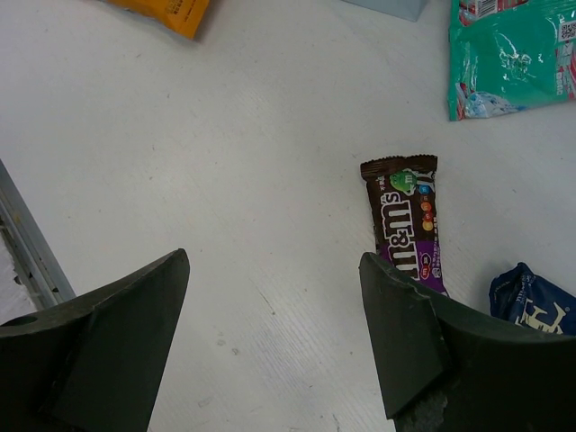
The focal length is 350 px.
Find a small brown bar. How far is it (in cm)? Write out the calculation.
Pixel: (407, 220)
Opposite edges: (373, 229), (436, 224)
Size in pixels = √((436 - 373)² + (229 - 224)²) = 63 px
Physical size ≈ 4.9 cm
Depth = focal length · physical size / size in pixels = 350 · 4.9 / 63 = 27.2 cm
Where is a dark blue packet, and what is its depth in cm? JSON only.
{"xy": [531, 301], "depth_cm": 24.7}
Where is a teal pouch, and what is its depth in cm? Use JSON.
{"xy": [508, 54], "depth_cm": 27.2}
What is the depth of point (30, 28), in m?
0.43
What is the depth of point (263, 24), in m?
0.36
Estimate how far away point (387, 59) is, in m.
0.32
